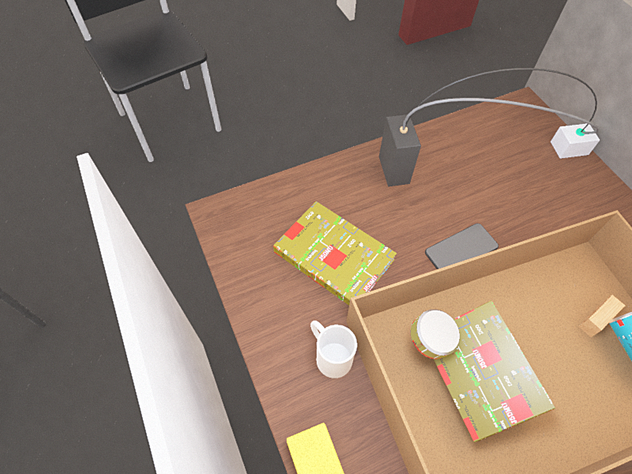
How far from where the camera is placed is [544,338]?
0.954 m

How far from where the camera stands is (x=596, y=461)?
2.738ft

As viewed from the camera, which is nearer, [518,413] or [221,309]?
[518,413]

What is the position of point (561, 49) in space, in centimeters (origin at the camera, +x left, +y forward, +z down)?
(-62.9, 120.2, -48.1)

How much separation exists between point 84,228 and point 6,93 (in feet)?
3.578

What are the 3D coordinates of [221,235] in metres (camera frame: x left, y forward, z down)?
(0.217, 1.076, -0.005)

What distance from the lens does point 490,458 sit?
0.837 metres

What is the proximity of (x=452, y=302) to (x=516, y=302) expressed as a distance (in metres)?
0.136

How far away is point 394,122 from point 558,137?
460 millimetres

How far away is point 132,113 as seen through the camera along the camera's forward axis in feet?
6.809

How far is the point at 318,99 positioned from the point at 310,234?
1723 millimetres

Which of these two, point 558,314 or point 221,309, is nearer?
point 558,314

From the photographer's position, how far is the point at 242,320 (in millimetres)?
970

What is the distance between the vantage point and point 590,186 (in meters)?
1.163

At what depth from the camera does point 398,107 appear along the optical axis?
2.566m

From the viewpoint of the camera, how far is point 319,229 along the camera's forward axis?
3.455 feet

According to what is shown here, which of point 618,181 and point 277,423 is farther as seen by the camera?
point 618,181

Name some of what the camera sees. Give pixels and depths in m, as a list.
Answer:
- book (334, 253): 1.022 m
- box (490, 376): 0.826 m
